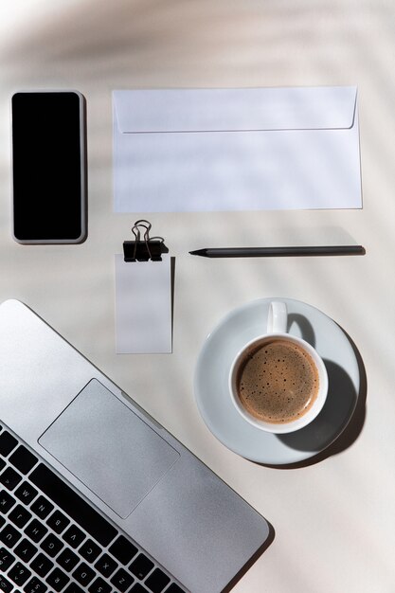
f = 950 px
Distance of the spot at pixel column 186, row 175 from the lens?
[a] 1.667 meters
[b] 0.866 meters
b

Distance of the white envelope from the lens?
[a] 1.583 meters
[b] 0.473 meters
[c] 0.865 meters
[d] 2.897 meters
c

Please report the distance between the lens and the small paper notepad located at column 143, row 306.
[a] 0.865 meters
[b] 1.877 meters
a

Find the distance between the smartphone and the camera.
[a] 0.192 meters
[b] 0.407 meters
[c] 0.091 meters
[d] 0.862 meters
d

The black pencil — depth?
[a] 0.241 meters
[b] 0.863 meters
[c] 0.564 meters
[d] 0.369 meters
b

Estimate how far the white coffee cup located at column 303, row 354 lies from the white saucer located at column 224, row 406 in the physical scene.
[a] 0.088 meters
[b] 0.040 meters
[c] 0.059 meters
a

Camera distance of the white saucer?
[a] 0.855 meters
[b] 1.494 meters
[c] 2.610 meters
a

For the log: distance between the black pencil located at column 277, row 251 and the white envelope located at column 236, row 149?
[a] 0.177 meters
[b] 0.100 meters
b

